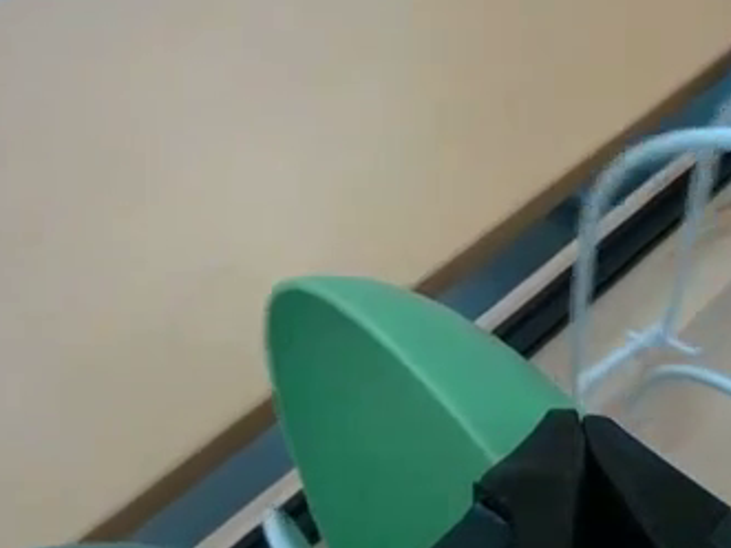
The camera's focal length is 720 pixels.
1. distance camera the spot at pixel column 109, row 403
18.0in.
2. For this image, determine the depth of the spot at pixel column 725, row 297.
15.9in.
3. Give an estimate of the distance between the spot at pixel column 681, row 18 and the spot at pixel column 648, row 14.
1.2in.
